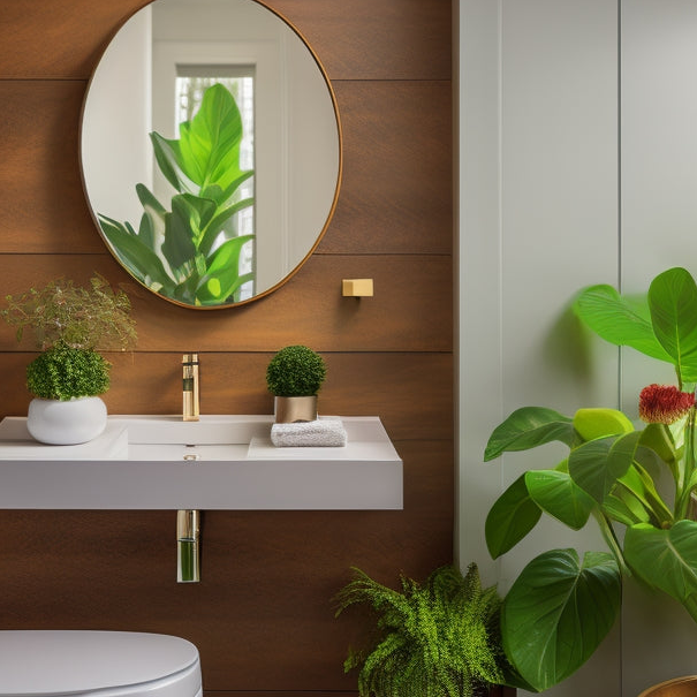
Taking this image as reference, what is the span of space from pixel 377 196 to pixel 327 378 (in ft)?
1.53

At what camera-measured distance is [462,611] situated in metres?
1.75

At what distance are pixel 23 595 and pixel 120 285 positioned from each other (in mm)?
801

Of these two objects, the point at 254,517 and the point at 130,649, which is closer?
the point at 130,649

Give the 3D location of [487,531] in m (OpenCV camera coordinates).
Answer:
(0.30, 0.40, 1.78)

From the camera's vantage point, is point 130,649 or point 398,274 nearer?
point 130,649

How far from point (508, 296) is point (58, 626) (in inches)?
53.5

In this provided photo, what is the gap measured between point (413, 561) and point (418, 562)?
15 millimetres

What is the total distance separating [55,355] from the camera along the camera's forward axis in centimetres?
179

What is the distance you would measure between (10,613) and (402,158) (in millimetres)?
1481

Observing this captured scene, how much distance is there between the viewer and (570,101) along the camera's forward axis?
1913 millimetres

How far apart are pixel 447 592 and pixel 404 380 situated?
0.52 metres

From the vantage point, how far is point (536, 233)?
6.29ft

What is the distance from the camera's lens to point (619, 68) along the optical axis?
1918 mm

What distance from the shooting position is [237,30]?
1.97 m

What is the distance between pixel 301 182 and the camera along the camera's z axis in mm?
1987

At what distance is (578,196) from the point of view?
1.92m

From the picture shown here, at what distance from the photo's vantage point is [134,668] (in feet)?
4.80

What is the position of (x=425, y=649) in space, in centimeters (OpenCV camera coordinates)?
(16, 61, 165)

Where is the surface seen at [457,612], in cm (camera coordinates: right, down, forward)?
(24, 57, 175)
